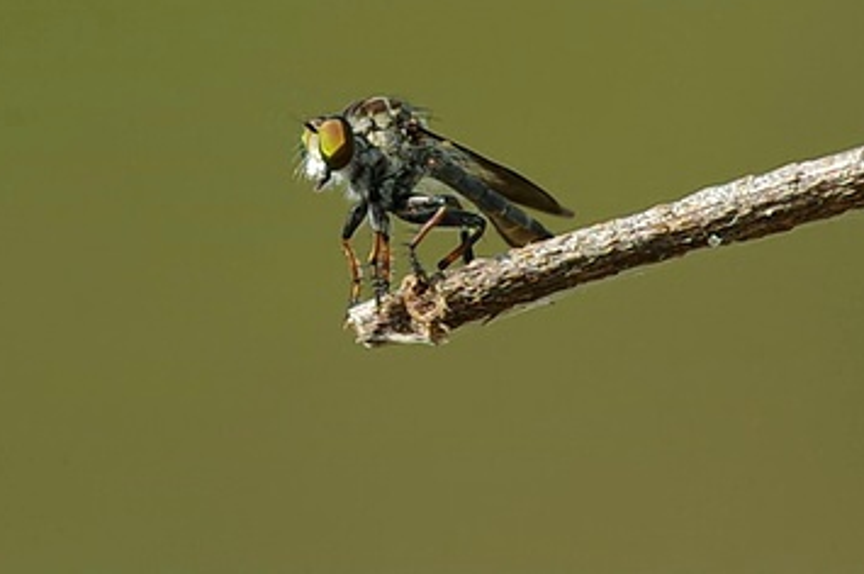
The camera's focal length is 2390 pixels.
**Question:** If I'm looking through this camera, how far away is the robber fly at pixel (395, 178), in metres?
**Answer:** 0.121 metres

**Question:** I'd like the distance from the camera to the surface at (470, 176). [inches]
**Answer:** 4.8 inches

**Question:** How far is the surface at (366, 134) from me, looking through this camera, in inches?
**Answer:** 4.8 inches

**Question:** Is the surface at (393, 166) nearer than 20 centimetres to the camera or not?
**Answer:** Yep

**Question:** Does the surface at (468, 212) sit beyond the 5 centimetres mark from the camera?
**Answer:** Yep

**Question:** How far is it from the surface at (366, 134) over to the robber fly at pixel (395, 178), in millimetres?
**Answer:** 3 millimetres

